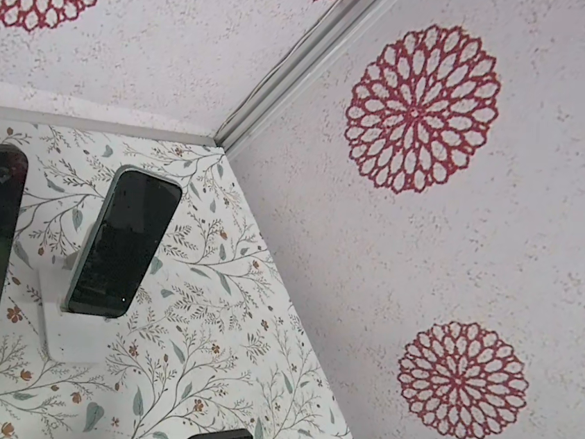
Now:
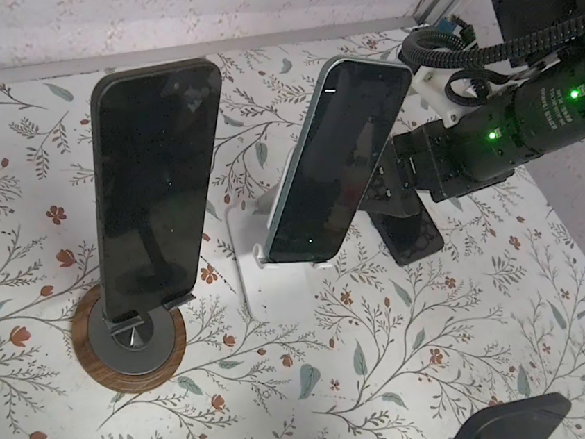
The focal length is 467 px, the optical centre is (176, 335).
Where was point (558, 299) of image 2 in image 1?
[289, 370]
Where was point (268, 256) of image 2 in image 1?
[67, 306]
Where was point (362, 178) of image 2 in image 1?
[148, 257]
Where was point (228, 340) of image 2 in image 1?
[25, 374]
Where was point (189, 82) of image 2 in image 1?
[0, 161]
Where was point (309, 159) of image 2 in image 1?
[107, 235]
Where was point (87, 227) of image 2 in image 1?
out of view
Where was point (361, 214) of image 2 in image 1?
[152, 285]
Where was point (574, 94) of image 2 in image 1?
moved
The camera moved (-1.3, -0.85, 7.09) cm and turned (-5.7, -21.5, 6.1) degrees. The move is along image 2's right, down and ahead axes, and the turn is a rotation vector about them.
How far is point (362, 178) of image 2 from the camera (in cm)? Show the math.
Same point in image 1: (148, 257)
Lens distortion: small, but non-square pixels can throw off triangulation
Depth ≈ 36.0 cm
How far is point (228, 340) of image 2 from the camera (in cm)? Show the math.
Same point in image 1: (25, 374)
Lens distortion: small
Without the rotation = (25, 374) rotated by (5.7, 21.5, -6.1) degrees = (208, 332)
Disparity in x = 208 - 228 = -20 px
Pixels from centre = 208 - 176 = 32 px
Depth = (focal length · move right - pixels from centre · move ahead) / disparity = (467 · (-1.3) - 32 · 7.09) / (-20) = (-607.1 - 226.88) / (-20) = -833.98 / (-20) = 41.7 cm
